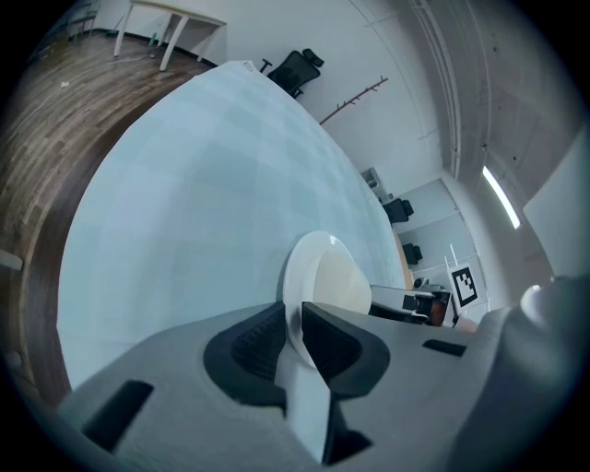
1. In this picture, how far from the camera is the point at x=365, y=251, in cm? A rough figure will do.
Approximately 29 cm
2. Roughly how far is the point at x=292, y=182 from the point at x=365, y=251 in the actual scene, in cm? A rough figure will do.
Approximately 23 cm
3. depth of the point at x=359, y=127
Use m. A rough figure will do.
Approximately 2.11 m
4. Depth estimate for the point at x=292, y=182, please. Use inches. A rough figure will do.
Approximately 7 in
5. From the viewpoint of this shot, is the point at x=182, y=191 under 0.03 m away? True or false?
False
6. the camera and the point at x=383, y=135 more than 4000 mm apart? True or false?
False
